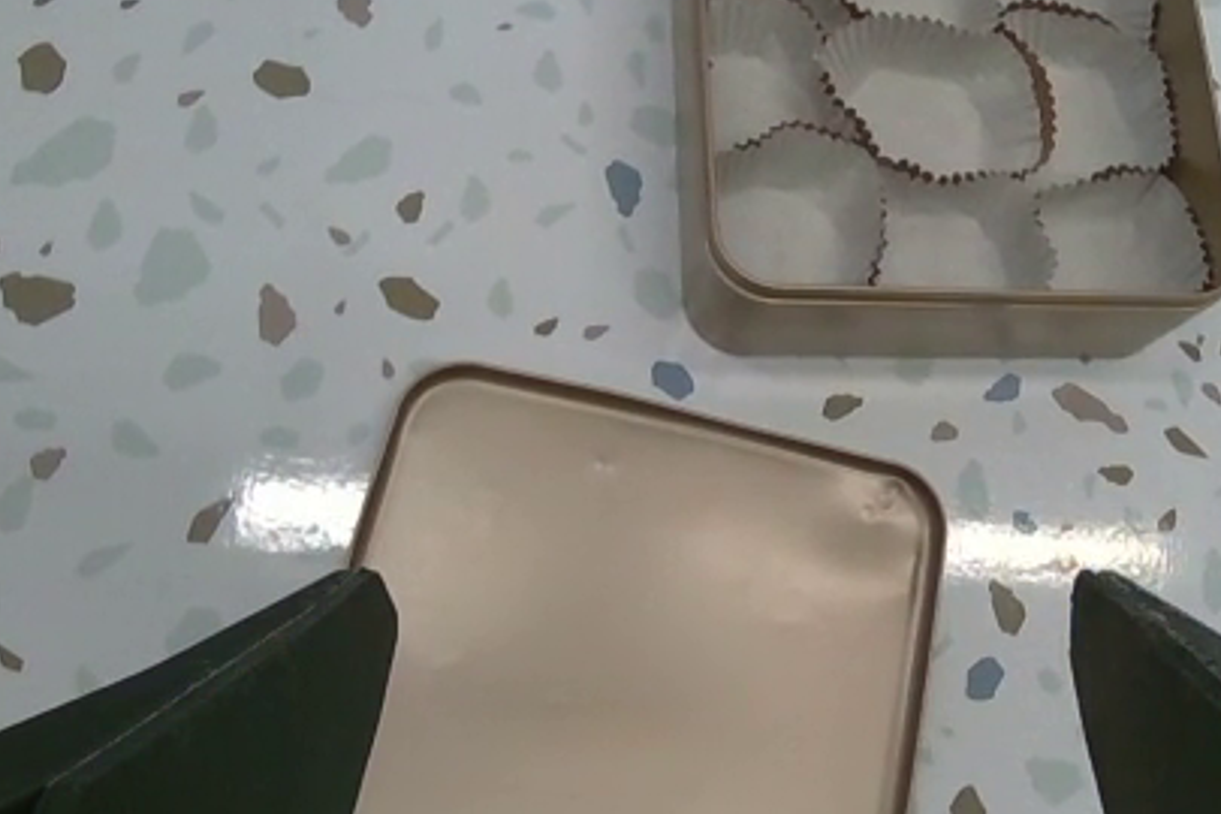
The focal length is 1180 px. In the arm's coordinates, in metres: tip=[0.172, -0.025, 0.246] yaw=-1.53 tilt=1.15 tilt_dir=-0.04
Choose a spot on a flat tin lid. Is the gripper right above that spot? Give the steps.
Flat tin lid: pixel (637, 703)
Going straight down, the gripper lands at: (618, 688)
Error right in the image ≈ 0.007 m
Error up in the image ≈ -0.004 m
Image right, in the arm's axes = (cos(yaw), sin(yaw)) = (cos(-1.53), sin(-1.53)) = (0.041, -0.999)
Image up, in the arm's axes = (-sin(yaw), cos(yaw)) = (0.999, 0.041)
Move = error right × image right + error up × image up = 0.007 × (0.041, -0.999) + (-0.004) × (0.999, 0.041) = (-0.004, -0.007) m
Target = tip + move = (0.172, -0.025) + (-0.004, -0.007) = (0.168, -0.032) m
Distance to move = √((-0.004)² + (-0.007)²) = 0.008 m
Lined up (within 0.02 m)? 0.008 < 0.02, so yes
